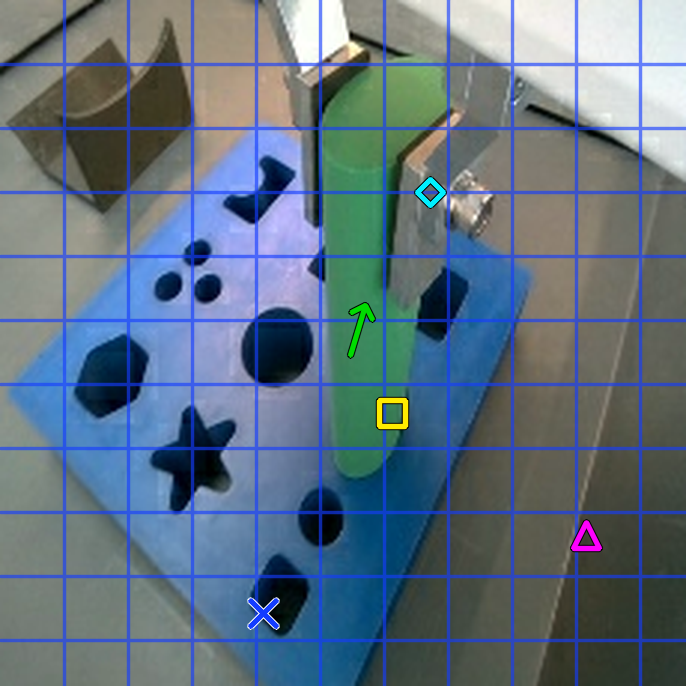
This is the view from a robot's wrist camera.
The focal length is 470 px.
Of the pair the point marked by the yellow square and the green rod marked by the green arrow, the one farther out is the point marked by the yellow square.
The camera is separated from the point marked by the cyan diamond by 114 mm.
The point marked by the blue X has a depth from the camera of 233 mm.
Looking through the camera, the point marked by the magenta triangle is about 266 mm away.
